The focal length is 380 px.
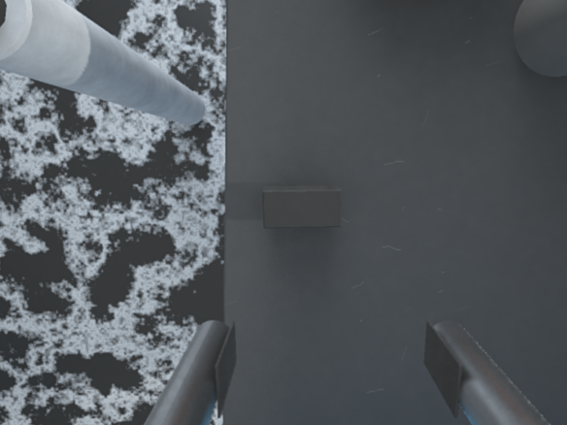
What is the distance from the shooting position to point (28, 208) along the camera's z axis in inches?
43.65

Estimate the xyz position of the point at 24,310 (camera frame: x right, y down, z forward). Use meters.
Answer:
(-0.762, 0.289, 1.155)

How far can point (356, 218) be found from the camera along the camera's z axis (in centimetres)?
38.3

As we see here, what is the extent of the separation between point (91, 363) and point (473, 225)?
3.941ft

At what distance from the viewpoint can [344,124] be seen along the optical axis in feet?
1.21

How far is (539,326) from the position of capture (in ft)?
1.31

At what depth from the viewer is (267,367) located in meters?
0.41

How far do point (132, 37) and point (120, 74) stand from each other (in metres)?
0.61

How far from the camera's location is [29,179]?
1096 millimetres

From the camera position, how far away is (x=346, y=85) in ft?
1.19

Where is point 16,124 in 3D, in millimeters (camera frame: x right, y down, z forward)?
(-727, -239, 1074)

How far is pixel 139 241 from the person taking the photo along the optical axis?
112.4 centimetres

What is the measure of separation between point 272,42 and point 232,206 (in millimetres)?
159

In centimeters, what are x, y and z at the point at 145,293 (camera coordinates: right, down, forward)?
(-41.0, 24.2, 114.8)

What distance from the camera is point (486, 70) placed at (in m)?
0.36

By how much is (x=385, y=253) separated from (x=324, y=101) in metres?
0.17
